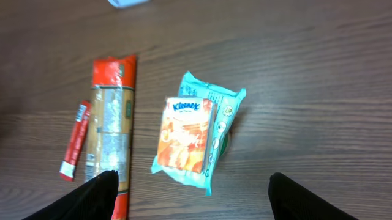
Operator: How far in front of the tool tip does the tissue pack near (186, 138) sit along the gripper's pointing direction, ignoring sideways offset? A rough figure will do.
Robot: ~10 centimeters
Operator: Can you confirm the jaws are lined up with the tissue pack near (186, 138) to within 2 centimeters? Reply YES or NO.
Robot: NO
